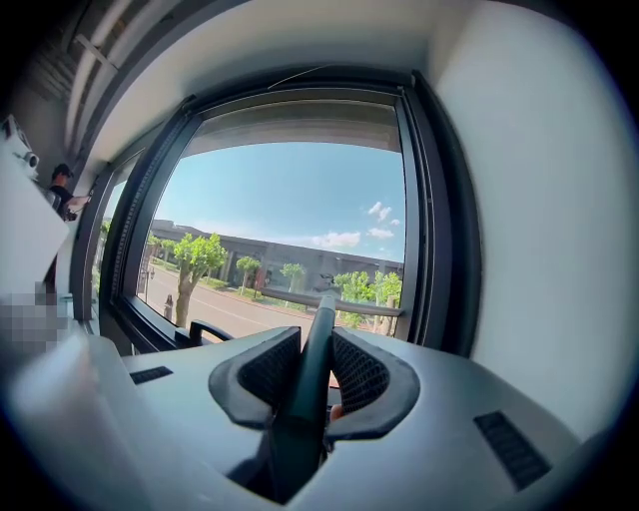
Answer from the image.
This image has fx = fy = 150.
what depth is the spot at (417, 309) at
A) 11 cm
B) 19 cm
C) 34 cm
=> B
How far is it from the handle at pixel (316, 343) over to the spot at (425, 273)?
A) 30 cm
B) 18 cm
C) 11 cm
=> B
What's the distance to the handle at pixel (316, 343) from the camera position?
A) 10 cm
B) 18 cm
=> A
